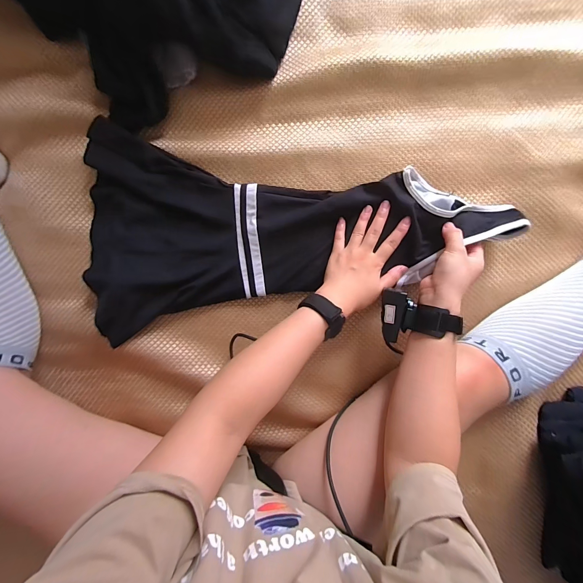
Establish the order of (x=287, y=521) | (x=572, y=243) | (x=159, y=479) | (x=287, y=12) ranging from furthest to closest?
1. (x=572, y=243)
2. (x=287, y=12)
3. (x=287, y=521)
4. (x=159, y=479)

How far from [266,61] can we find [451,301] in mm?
391

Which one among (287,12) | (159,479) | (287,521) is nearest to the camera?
(159,479)

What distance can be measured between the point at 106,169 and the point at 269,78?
26.6cm

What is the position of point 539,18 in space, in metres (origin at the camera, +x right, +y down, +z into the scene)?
(0.357, -0.393, 0.430)

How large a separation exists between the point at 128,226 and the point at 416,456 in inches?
19.06

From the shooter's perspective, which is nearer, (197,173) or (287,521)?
(287,521)

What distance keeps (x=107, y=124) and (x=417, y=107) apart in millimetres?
443

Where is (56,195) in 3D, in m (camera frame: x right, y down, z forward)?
(-0.358, -0.147, 0.455)

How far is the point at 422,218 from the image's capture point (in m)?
0.398

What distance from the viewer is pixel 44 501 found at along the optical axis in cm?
37.3

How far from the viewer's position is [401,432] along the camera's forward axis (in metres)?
0.349

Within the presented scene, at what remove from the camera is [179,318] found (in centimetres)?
46.9

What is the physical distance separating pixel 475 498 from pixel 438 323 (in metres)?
0.327

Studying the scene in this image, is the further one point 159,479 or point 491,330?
point 491,330

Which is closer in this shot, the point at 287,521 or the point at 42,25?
the point at 287,521

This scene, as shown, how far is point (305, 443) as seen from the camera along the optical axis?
1.524ft

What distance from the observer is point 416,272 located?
0.419m

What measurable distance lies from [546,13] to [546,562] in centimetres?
82.4

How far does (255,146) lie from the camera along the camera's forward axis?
1.438 feet

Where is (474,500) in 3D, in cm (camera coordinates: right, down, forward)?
(28.5, 32.6, 46.7)

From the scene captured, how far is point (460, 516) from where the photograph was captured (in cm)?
26.9

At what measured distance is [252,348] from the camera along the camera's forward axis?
324 millimetres
